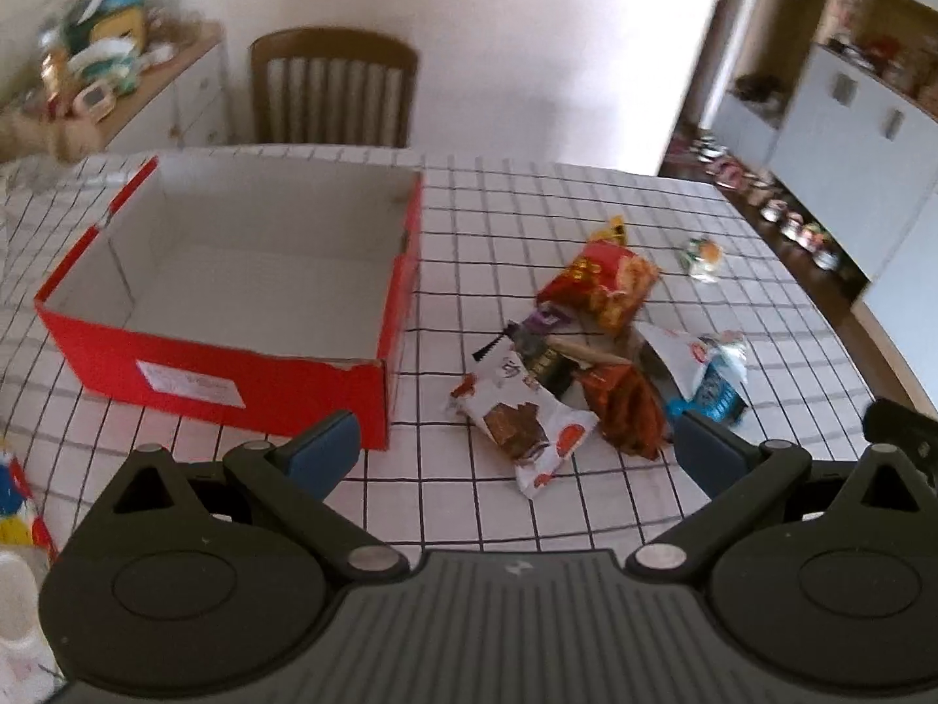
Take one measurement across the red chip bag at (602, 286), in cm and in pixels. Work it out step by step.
Real size ≈ 7.4 cm
Edge pixels: (568, 267), (639, 307)
Size in the image = √((639 - 568)² + (307 - 267)²) = 81 px
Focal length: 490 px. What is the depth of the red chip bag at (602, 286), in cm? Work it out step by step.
Distance = focal length · real size / size in the image = 490 · 7.4 / 81 = 44.8 cm
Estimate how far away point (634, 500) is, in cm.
32.6
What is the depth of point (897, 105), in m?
1.51
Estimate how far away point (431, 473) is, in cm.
31.6
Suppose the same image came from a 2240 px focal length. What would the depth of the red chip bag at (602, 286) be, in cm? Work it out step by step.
Distance = focal length · real size / size in the image = 2240 · 7.4 / 81 = 204.6 cm
